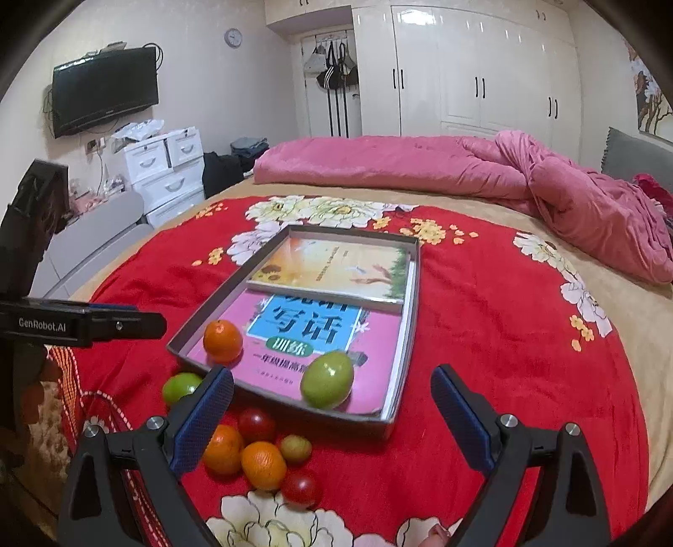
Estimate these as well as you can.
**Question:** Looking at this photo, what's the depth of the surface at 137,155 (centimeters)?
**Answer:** 92.8 cm, roughly.

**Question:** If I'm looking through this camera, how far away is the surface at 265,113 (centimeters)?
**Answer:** That's 227.0 cm.

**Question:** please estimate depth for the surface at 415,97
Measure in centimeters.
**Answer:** I'd say 187.6 cm.

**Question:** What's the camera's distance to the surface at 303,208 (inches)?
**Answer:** I'd say 21.5 in.

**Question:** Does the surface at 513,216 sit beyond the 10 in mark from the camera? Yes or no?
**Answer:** yes

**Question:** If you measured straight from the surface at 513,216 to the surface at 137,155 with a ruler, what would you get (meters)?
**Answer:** approx 1.663 m

